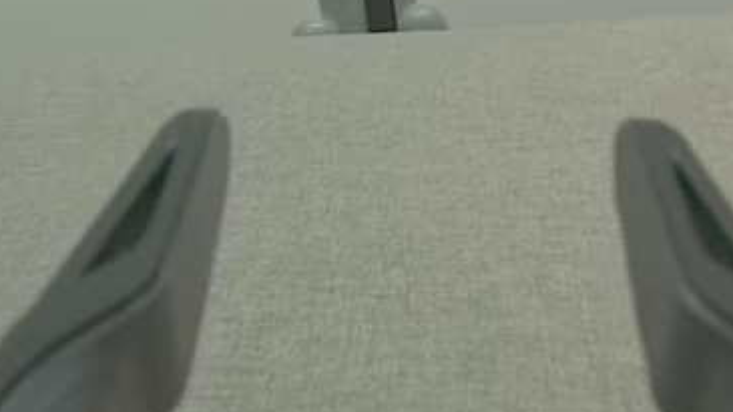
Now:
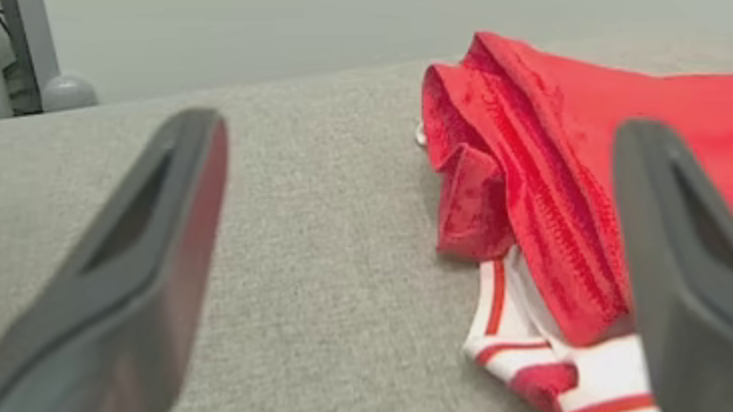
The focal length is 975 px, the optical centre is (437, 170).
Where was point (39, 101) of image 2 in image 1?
[394, 24]
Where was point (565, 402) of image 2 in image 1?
out of view
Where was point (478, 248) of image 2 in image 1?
out of view
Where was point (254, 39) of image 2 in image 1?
out of view
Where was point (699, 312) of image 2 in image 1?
on the gripper
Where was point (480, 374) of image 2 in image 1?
out of view
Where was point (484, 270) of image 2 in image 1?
out of view
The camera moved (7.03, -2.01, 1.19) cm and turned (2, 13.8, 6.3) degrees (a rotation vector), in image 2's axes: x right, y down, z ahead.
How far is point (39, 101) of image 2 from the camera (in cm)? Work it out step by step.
In image 1: (394, 24)
Lens distortion: small
Corrected for the turn = (394, 24) rotated by (-2, -13.8, -6.3) degrees = (138, 72)
Parallax in x = 138 − 39 = 99 px
Pixels from centre = 138 − 437 = -299 px
Depth = (focal length × move right − pixels from centre × move ahead) / parallax = (975 × 7.03 − (-299) × 1.19) / 99 = (6854.25 − (-355.81)) / 99 = 7210.06 / 99 = 72.8 cm
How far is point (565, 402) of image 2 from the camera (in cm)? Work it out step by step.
In image 1: out of view, so can't triangulate
Estimated depth ≈ 22.8 cm
